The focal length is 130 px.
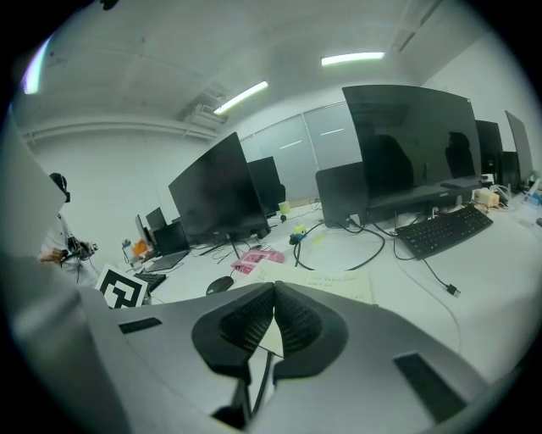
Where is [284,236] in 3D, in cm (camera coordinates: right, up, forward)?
(5.5, -9.0, 63.2)

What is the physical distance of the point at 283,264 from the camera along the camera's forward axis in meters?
0.360

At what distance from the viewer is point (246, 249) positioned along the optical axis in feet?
1.978

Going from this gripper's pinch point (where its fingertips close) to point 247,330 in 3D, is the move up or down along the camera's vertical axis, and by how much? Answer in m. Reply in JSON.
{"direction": "down", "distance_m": 0.022}

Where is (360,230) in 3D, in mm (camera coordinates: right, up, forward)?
(334, -47, 443)

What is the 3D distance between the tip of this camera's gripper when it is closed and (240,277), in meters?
0.333

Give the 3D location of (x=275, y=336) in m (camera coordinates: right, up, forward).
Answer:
(0.003, -0.224, 0.196)

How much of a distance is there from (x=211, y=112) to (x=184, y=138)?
0.982 m

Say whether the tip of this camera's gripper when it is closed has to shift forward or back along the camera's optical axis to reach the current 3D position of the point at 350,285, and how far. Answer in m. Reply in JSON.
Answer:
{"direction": "forward", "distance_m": 0.130}

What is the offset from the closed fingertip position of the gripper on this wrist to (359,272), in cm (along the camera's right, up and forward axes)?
(20.9, -7.4, 15.2)

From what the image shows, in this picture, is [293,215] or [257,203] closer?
[257,203]

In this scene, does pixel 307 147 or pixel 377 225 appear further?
pixel 307 147

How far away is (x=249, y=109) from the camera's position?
2.710 metres

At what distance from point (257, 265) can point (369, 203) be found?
39.0 cm

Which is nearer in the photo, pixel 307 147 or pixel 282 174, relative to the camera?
pixel 307 147

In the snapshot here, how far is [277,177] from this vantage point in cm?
100.1

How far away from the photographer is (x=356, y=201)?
456mm

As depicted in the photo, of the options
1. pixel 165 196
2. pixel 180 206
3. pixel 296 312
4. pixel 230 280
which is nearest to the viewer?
pixel 296 312

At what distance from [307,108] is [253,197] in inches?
124.78

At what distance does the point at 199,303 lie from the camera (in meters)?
0.061

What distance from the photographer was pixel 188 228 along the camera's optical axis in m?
0.758

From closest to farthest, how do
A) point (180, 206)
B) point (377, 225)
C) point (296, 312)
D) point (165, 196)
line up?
point (296, 312) → point (377, 225) → point (180, 206) → point (165, 196)

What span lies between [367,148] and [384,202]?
0.545 ft

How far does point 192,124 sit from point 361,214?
3925 mm

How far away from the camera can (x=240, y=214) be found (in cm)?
52.5

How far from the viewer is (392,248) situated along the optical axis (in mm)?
293

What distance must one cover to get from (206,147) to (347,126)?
377.5 cm
